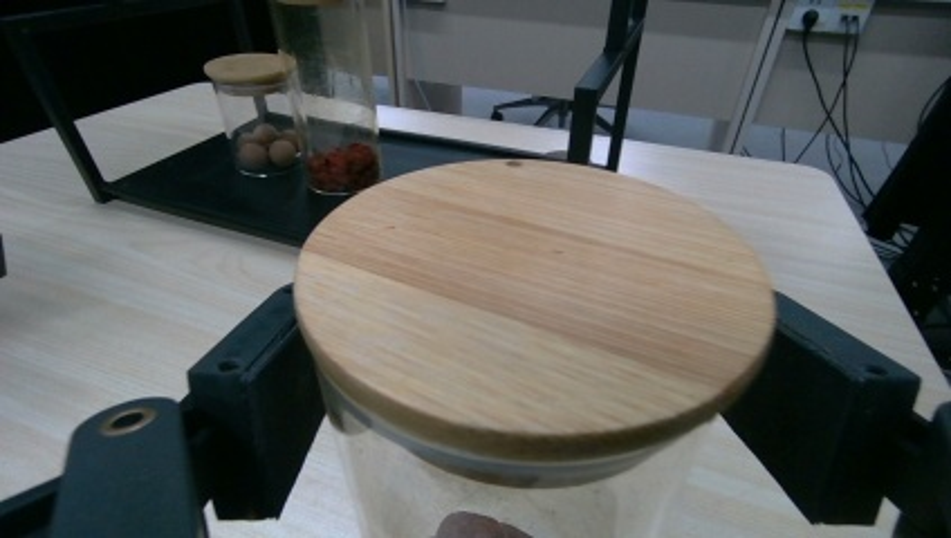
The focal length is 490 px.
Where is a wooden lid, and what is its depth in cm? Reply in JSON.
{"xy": [537, 314], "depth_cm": 6.2}
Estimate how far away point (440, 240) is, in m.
0.076
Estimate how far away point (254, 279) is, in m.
0.321
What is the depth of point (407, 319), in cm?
6.1
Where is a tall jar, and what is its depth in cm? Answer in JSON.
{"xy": [319, 25], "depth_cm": 32.6}
